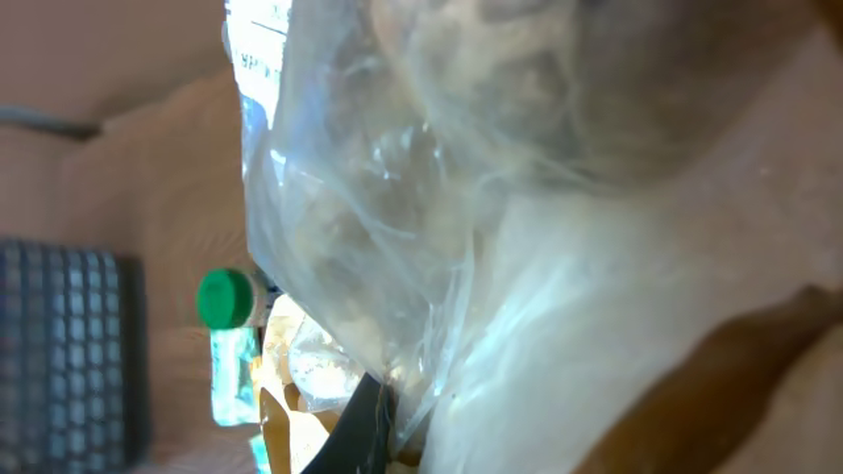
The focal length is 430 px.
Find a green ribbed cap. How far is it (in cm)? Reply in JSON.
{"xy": [224, 296], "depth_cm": 43.8}
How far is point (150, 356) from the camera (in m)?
0.65
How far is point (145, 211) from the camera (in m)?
0.70
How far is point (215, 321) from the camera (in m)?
0.44
